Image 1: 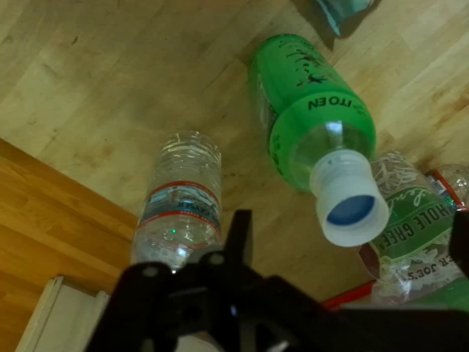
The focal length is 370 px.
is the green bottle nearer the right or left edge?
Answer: right
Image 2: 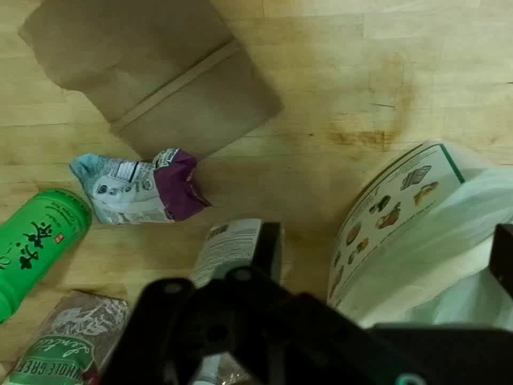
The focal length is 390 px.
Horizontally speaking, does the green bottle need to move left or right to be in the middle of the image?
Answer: right
